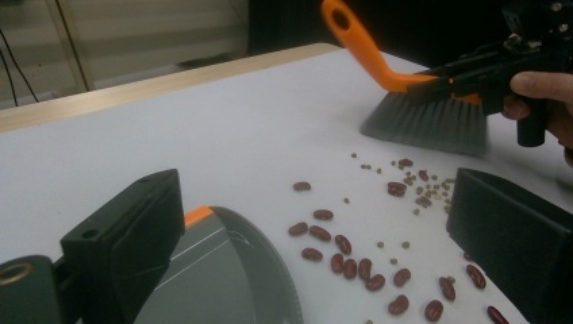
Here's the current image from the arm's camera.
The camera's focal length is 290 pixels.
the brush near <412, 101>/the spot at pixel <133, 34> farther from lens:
spot at pixel <133, 34>
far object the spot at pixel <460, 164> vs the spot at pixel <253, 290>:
spot at pixel <460, 164>
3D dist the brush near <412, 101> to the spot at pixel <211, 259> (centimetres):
24.9
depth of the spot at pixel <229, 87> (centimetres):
41.8
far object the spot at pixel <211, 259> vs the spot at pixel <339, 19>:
spot at pixel <339, 19>
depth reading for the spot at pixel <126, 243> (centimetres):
6.2
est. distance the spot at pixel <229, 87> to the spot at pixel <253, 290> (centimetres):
30.7
